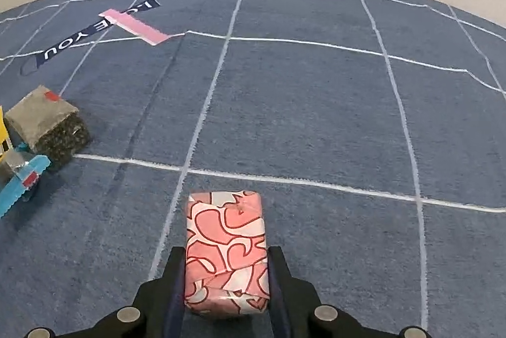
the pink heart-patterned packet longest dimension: 1.9 inches.
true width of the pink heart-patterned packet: 1.2 inches.
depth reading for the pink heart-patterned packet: 4.3 inches.
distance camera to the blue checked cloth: 6.9 inches.
